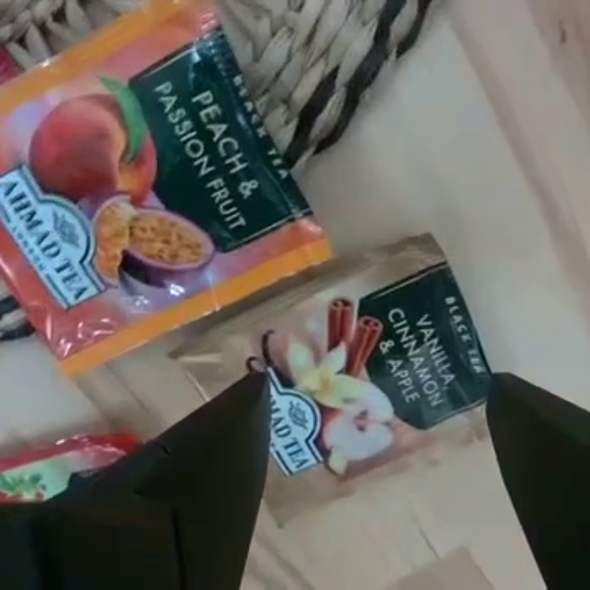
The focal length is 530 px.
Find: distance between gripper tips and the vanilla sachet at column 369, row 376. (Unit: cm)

4.0

